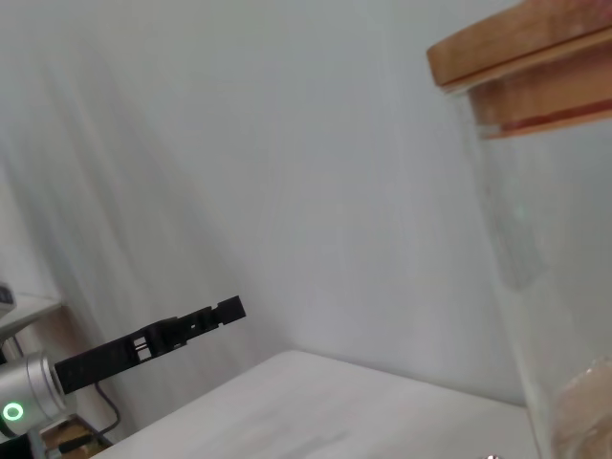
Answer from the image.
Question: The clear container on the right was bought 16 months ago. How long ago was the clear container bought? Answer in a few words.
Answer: 16 months ago

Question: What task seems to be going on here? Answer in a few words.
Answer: a robot handling a jar, perhaps

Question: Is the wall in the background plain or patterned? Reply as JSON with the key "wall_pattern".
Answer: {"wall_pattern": "plain"}

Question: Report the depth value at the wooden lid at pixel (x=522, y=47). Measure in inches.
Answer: 6.0

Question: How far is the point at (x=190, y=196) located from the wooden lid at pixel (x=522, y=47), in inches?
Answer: 32.9

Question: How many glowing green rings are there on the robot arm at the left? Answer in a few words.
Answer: one ring

